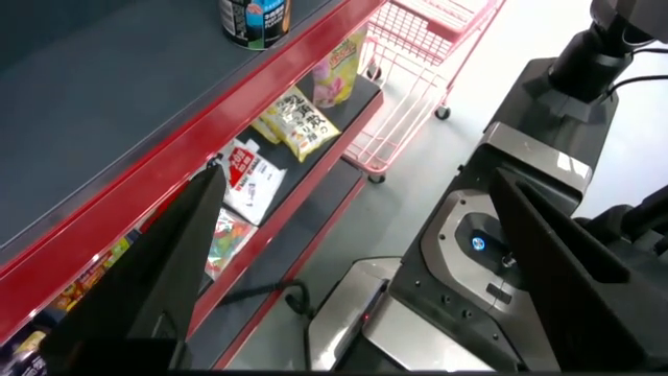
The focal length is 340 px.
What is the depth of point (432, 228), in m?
0.405
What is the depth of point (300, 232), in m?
1.127
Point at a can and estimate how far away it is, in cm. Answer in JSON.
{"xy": [256, 19], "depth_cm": 31.0}
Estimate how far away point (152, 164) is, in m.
0.269
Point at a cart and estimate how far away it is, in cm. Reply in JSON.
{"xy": [421, 29], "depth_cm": 80.1}
